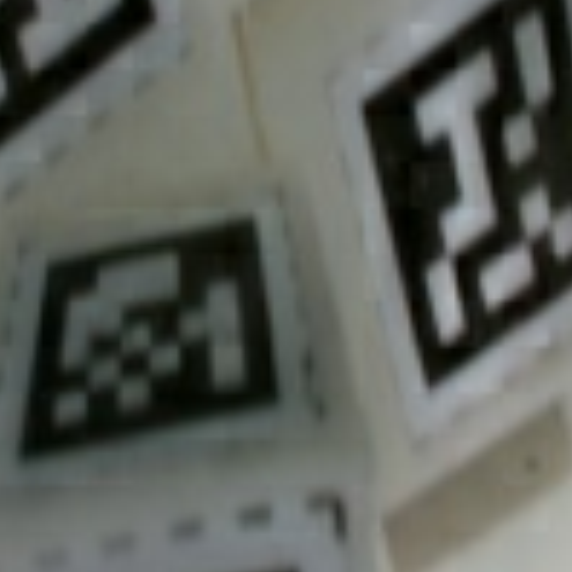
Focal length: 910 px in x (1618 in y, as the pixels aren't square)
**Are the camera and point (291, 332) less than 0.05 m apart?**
No.

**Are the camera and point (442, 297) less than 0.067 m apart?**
No.

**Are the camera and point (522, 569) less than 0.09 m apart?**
No.

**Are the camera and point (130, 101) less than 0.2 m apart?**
Yes.

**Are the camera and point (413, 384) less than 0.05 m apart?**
No.

